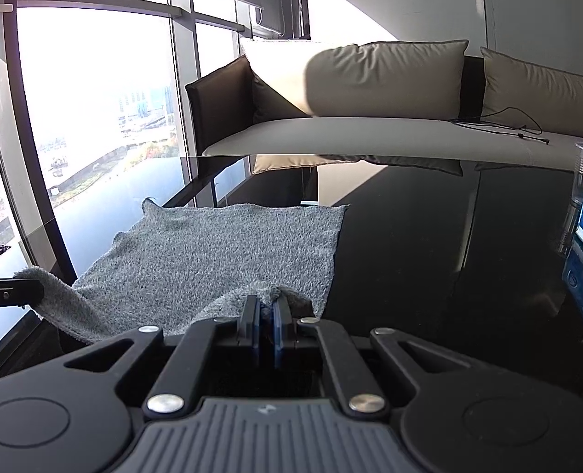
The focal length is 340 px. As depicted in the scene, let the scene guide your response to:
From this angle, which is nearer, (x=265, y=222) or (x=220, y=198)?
(x=265, y=222)

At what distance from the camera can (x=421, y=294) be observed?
11.07 inches

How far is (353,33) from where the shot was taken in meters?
1.47

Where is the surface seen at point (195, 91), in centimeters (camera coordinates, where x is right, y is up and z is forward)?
(-28.4, 43.6, 93.2)

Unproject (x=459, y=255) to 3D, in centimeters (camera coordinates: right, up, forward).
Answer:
(17.6, -2.0, 32.8)

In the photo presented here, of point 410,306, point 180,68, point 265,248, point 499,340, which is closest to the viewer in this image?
point 499,340

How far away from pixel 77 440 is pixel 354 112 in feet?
4.75

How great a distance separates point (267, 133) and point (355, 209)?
0.76 m

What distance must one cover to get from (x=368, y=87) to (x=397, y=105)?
0.15 meters

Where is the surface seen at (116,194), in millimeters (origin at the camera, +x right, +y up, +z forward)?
(-314, 74, 554)

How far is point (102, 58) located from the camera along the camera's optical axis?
139.8cm

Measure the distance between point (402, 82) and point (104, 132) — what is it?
4.769 feet

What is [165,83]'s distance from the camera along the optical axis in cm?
205.4

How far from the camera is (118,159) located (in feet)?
5.43

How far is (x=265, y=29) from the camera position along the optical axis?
12.005ft

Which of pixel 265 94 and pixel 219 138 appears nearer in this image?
pixel 219 138

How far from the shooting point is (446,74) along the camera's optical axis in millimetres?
1238

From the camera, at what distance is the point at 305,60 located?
1288 millimetres

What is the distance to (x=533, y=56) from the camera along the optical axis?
4.215 ft

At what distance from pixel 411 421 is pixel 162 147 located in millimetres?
2310

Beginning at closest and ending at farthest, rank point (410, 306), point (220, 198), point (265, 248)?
1. point (410, 306)
2. point (265, 248)
3. point (220, 198)

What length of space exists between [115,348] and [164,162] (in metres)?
0.69

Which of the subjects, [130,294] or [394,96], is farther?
[394,96]
